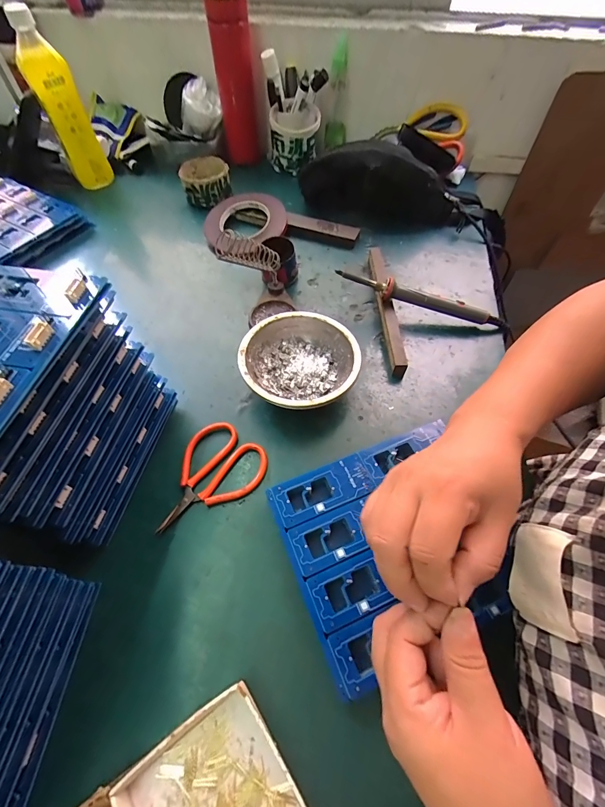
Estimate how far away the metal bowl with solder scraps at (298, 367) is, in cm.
38.8
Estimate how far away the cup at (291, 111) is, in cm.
60.1
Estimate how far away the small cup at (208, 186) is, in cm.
59.8
